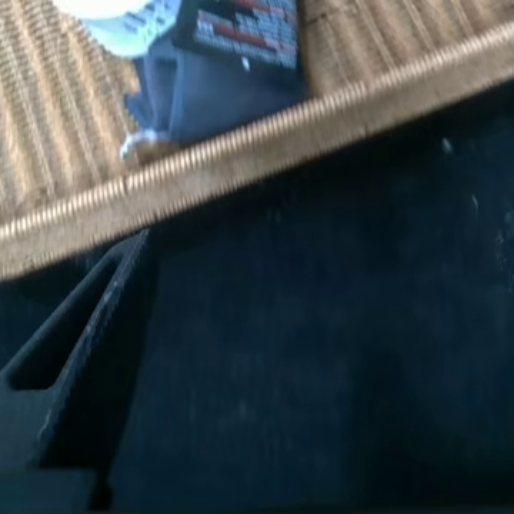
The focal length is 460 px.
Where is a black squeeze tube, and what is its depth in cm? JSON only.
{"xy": [267, 57], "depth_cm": 27.2}
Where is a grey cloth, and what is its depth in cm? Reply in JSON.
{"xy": [202, 97], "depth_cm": 26.2}
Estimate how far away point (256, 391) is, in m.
0.282
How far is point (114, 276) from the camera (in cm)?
9.9
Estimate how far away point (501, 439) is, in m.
0.270
